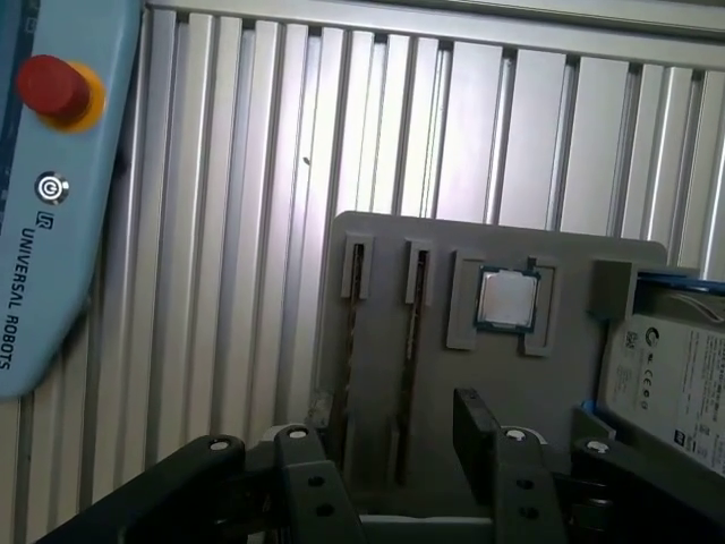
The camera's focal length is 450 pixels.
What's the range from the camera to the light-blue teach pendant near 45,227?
Around 23.9 cm

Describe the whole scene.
A dark gripper reaches in from the bottom over a grey holder on a ribbed metal surface. The holder has two narrow slots and a square processor, and a labelled metal device sits at its right side. Part of a Universal Robots control pendant lies at the upper left.

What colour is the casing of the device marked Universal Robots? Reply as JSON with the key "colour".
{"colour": "light blue"}

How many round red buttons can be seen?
There is one round red button.

